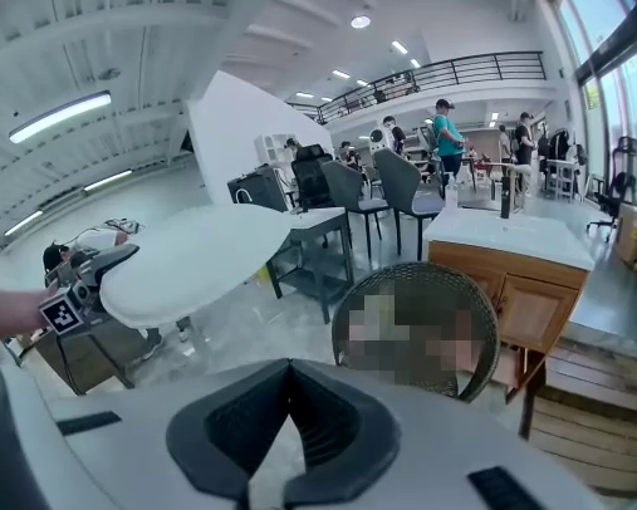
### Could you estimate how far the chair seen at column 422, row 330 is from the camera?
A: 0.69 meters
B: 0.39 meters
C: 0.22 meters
A

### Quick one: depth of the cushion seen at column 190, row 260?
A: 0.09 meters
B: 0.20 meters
B

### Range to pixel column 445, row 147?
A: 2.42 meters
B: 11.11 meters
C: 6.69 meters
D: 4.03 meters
A

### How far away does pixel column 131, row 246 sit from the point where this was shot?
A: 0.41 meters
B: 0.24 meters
B

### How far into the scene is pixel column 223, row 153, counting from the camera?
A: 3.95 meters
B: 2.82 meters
B

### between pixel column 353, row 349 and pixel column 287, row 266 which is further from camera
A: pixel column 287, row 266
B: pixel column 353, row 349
A

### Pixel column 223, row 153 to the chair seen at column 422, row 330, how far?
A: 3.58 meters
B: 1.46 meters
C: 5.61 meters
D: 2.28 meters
A

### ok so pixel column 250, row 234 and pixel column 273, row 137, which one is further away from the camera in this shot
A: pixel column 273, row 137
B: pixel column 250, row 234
A

